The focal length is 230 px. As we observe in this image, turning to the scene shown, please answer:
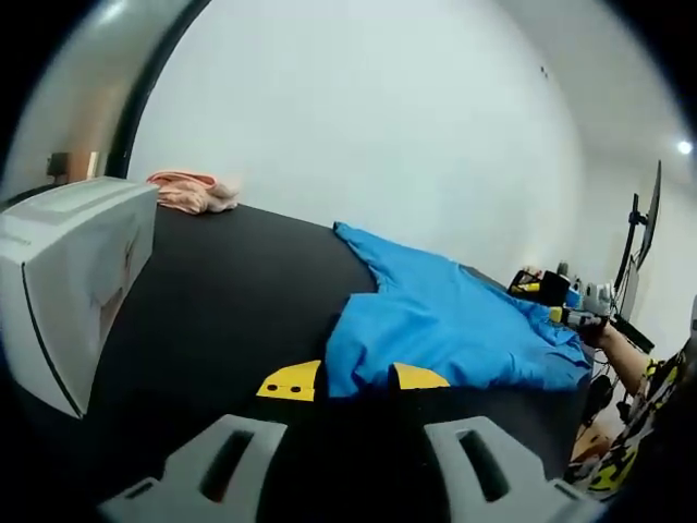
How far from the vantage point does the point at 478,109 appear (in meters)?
0.686

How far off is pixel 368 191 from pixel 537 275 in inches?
27.63

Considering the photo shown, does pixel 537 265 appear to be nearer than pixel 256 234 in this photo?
No

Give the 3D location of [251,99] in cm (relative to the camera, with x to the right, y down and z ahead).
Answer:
(-26.6, -42.1, 44.5)

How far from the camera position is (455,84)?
2.013 feet

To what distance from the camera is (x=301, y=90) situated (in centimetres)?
48.3

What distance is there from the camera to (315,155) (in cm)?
57.4

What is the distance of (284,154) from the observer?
21.37 inches

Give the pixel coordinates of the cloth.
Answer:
(447, 321)

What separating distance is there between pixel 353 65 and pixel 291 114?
24.7 centimetres

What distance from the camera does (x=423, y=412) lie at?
6.5 centimetres

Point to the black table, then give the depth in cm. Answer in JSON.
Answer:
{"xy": [240, 283], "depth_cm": 18.4}

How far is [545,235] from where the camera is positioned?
1.240 meters

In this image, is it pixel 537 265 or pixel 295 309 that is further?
pixel 537 265

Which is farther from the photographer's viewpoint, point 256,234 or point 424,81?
point 424,81

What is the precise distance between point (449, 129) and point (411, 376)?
851mm

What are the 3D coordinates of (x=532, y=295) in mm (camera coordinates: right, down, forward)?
(634, 120, 632)

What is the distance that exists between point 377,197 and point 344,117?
0.266 m

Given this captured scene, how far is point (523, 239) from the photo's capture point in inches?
43.41
